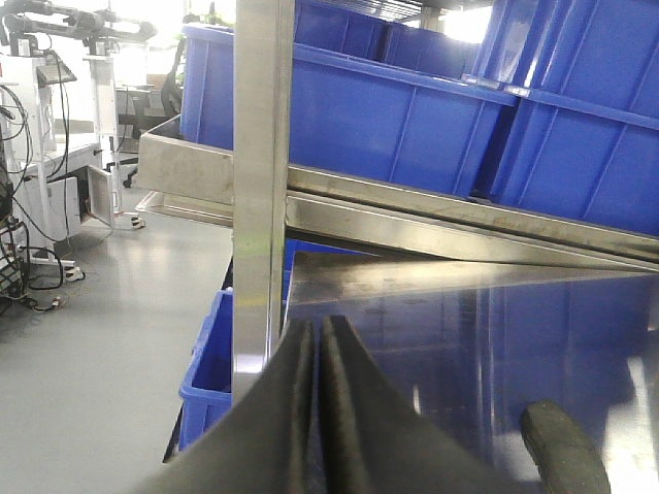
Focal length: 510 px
Camera-wise, the point at (535, 394) or the point at (595, 154), which is closer?
[A] the point at (595, 154) [B] the point at (535, 394)
Answer:
[B]
In this photo, does the point at (322, 59) lie less than 100 centimeters from the point the shot was taken from?
[A] No [B] Yes
Answer:
[B]
Please report the distance between the lens and the point at (327, 203).
[A] 97.4 centimeters [B] 63.1 centimeters
Answer:
[B]
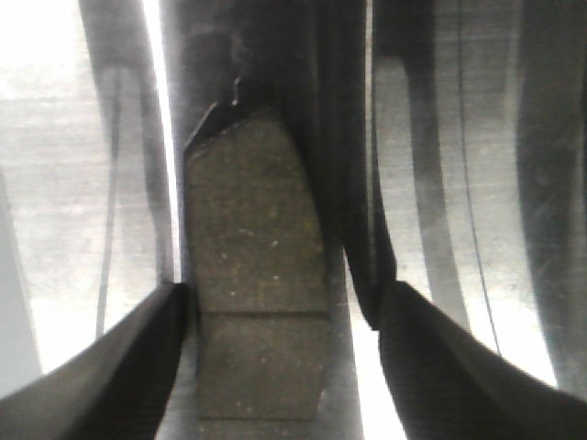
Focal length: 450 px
Camera-wise, the point at (474, 115) or the point at (509, 357), which is closer?
[A] the point at (509, 357) [B] the point at (474, 115)
Answer:
[B]
In this photo, does the point at (289, 319) lie less than 30 centimeters from the point the shot was taken from?
[A] Yes [B] No
Answer:
[A]
Please report the distance between the lens and the point at (353, 109).
[A] 3.5 centimeters [B] 6.3 centimeters [C] 11.3 centimeters
Answer:
[C]
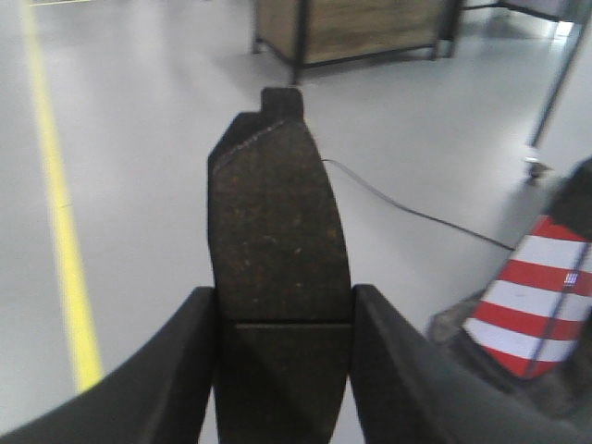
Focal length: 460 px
Camera-wise, the point at (511, 70) or the point at (201, 331), which is closer?
[A] the point at (511, 70) [B] the point at (201, 331)
Answer:
[B]
In this photo, does the point at (487, 349) lie less than 50 centimeters from the point the shot was taken from?
[A] No [B] Yes
Answer:
[A]
Please report the distance between the lens and the point at (556, 350).
[A] 111.2 centimeters [B] 159.9 centimeters
Answer:
[A]
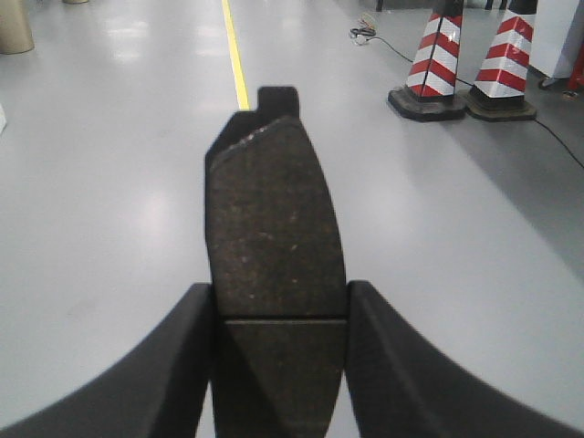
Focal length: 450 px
Camera-wise, the point at (221, 240) or the point at (523, 277), which is closer?
[A] the point at (221, 240) [B] the point at (523, 277)
Answer:
[A]
In this photo, does the point at (241, 31) lie less than 810 centimeters from the point the shot was taken from?
[A] Yes [B] No
Answer:
[A]
Please report the distance between the lens and the point at (76, 414).
[A] 1.9 centimeters [B] 3.7 centimeters [C] 14.1 centimeters [D] 7.2 centimeters
Answer:
[D]
